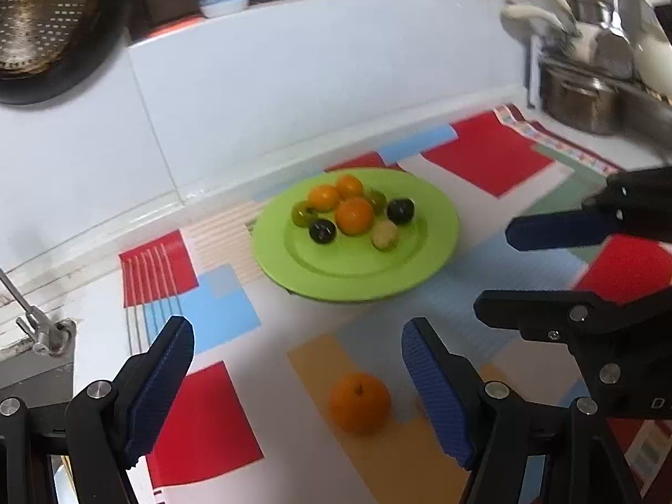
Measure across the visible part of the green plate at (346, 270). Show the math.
Actual span ≈ 21.4 cm
Edge pixels: (253, 235), (458, 235)
Apparent span = 458 - 253 = 205 px
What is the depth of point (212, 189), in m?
0.423
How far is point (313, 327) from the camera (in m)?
0.282
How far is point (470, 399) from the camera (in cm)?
6.9
